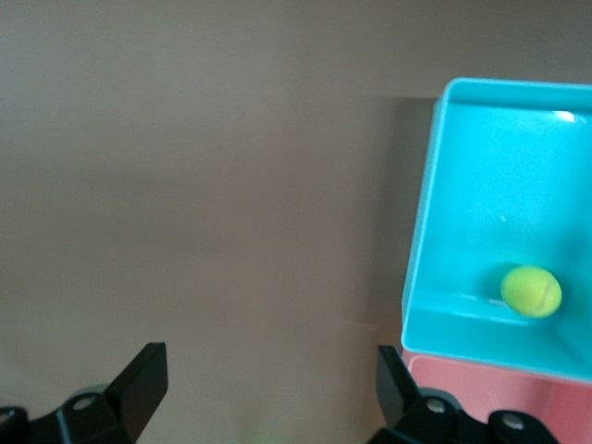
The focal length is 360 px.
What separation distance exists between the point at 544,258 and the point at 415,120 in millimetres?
264

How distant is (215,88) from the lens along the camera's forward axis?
0.514 m

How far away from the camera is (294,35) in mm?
482

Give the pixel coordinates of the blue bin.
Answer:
(421,260)

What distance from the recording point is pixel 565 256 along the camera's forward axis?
489 mm

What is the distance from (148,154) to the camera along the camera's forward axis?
1.819 ft

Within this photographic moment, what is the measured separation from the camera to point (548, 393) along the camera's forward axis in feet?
1.713

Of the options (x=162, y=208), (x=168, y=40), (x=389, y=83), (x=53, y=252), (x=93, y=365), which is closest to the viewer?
(x=389, y=83)

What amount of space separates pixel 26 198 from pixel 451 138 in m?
0.690

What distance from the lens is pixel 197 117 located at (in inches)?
20.80

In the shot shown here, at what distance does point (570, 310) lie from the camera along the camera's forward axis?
0.486 m

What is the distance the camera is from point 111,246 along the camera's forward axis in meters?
0.602

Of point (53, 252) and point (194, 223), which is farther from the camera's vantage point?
point (53, 252)

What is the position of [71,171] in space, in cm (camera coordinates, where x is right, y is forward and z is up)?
(-37.2, 58.2, 8.5)

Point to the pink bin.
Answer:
(481,380)

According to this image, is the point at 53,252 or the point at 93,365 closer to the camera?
the point at 53,252

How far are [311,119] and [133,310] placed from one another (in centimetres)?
44.5

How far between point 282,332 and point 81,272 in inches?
14.48

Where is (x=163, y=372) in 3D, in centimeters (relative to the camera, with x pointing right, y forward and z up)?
(-5.7, 14.9, -6.2)
